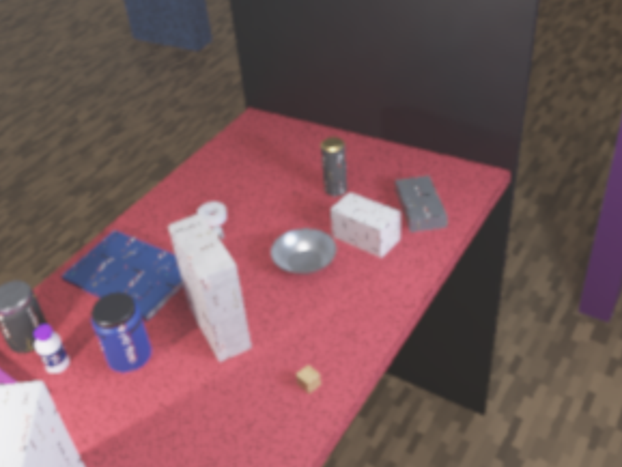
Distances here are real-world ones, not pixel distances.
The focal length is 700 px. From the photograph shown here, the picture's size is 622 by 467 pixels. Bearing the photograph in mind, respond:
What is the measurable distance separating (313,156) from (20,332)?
819mm

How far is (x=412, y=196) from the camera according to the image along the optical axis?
1530mm

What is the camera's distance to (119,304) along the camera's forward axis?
120.3 cm

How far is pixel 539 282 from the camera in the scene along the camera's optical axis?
262.8 centimetres

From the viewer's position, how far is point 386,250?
1.450 m

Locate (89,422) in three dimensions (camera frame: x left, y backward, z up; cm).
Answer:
(38.1, -117.8, -32.6)

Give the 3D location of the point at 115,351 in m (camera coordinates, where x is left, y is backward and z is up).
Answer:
(0.346, -1.211, -0.209)

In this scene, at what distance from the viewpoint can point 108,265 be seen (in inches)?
57.50

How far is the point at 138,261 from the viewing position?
1.465 meters

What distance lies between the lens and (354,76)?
169.0 centimetres

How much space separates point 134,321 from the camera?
1.197m

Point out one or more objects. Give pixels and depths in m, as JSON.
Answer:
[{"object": "box", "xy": [211, 287], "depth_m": 1.151}, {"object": "jar", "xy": [121, 332], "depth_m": 1.184}]

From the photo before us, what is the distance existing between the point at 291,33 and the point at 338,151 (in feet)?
1.246
